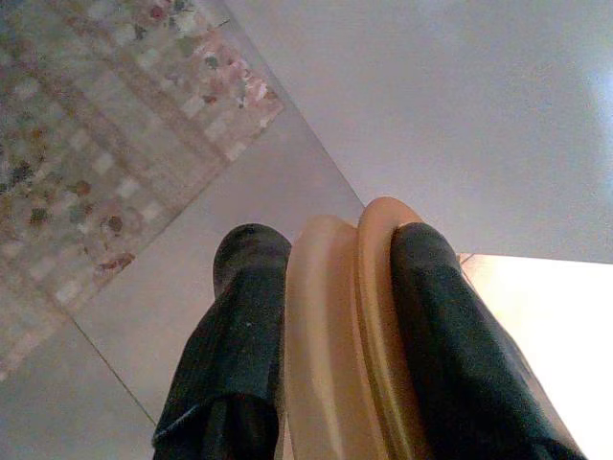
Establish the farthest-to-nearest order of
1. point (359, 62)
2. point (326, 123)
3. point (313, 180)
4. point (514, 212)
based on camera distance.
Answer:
1. point (313, 180)
2. point (326, 123)
3. point (359, 62)
4. point (514, 212)

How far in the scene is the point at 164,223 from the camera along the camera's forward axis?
63.3 cm

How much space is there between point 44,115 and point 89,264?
0.24 metres

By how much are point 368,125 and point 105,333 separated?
52.1 centimetres

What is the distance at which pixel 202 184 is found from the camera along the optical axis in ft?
2.10

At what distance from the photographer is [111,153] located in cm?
61.5

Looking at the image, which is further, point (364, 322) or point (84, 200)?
point (84, 200)

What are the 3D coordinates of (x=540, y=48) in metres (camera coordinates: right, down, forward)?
(0.126, -0.099, 0.213)

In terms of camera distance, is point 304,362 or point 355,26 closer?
point 304,362

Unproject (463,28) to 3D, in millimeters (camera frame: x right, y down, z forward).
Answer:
(97, -129, 249)

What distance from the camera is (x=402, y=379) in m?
0.06

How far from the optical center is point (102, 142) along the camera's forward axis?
0.61 meters

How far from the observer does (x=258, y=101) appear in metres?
0.65

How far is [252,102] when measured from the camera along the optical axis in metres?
0.65

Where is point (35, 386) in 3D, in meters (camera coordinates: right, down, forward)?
(-0.433, 0.248, 0.613)

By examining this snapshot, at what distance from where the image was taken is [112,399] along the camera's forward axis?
634 millimetres

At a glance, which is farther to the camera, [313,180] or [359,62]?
[313,180]

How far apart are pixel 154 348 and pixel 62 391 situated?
15.4 cm

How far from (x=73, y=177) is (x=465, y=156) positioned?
57.3 centimetres

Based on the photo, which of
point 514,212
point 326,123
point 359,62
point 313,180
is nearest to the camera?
point 514,212

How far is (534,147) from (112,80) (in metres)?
0.60

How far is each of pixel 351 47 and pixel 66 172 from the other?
1.592 ft

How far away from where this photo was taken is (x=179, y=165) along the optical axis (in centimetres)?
63.2
